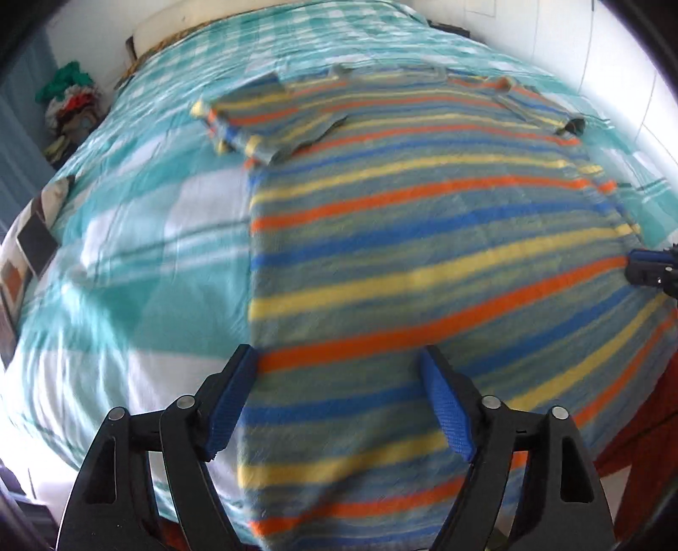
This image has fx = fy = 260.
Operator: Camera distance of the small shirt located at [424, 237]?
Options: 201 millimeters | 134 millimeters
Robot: 134 millimeters
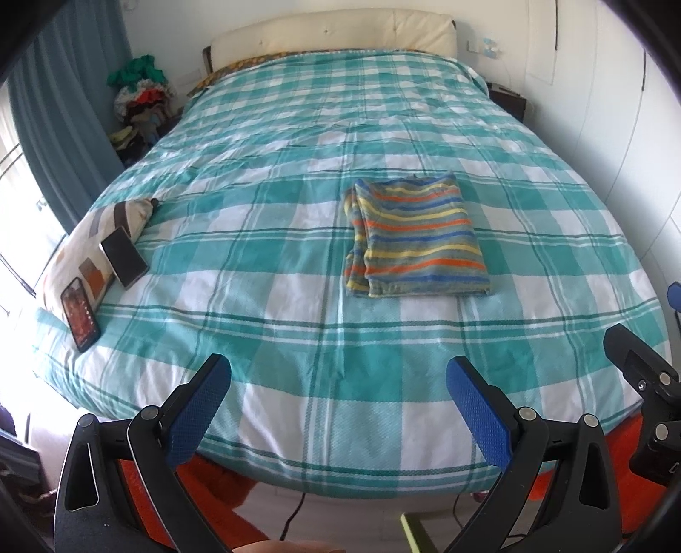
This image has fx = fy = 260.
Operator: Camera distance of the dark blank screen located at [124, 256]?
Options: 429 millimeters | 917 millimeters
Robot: 429 millimeters
